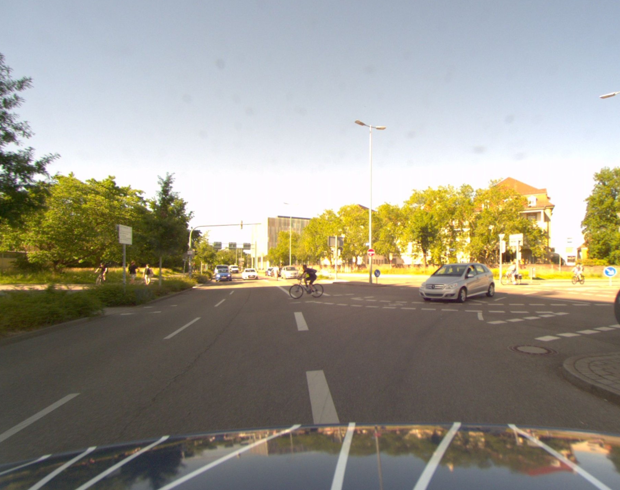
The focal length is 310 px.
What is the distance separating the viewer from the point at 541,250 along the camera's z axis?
52.4 meters

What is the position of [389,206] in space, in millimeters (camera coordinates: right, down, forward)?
(18008, -8314, 67598)

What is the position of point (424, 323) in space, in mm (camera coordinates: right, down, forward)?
(3224, 2204, 8205)

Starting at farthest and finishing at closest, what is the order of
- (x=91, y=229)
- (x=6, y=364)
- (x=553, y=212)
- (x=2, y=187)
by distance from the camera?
1. (x=553, y=212)
2. (x=91, y=229)
3. (x=2, y=187)
4. (x=6, y=364)

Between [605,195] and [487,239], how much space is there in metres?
24.1

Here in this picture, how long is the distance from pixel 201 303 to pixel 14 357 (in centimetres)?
871

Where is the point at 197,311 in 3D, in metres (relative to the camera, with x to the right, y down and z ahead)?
(-4.28, 2.63, 12.79)

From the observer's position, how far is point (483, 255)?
5987 cm

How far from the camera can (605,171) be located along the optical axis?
5779cm

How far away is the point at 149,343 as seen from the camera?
24.6 ft

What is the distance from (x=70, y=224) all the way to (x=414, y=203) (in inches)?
2192

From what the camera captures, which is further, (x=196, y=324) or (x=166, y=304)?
(x=166, y=304)

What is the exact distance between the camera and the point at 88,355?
6710 mm

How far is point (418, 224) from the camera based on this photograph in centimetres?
4626

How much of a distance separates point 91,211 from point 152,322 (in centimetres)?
1861

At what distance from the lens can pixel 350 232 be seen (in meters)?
73.7

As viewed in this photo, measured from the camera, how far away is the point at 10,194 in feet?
25.5

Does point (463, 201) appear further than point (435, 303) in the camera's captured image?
Yes

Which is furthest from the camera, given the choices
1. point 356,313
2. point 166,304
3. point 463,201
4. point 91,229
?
point 463,201

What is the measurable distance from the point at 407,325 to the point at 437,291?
4983 millimetres

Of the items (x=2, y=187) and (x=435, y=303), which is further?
(x=435, y=303)

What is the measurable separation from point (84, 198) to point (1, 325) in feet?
68.0

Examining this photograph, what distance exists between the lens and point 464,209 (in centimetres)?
6370
